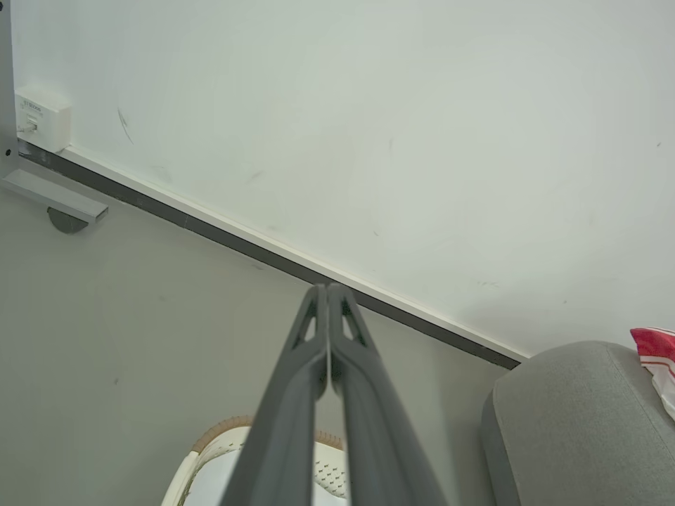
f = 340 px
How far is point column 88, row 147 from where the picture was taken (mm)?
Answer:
668 millimetres
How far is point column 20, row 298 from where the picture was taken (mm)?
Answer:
484 millimetres
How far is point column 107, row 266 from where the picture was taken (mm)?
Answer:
597 millimetres
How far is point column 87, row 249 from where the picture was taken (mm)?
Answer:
600 millimetres
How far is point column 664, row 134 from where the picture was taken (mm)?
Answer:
587 millimetres
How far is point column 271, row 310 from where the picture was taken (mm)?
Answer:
710 millimetres
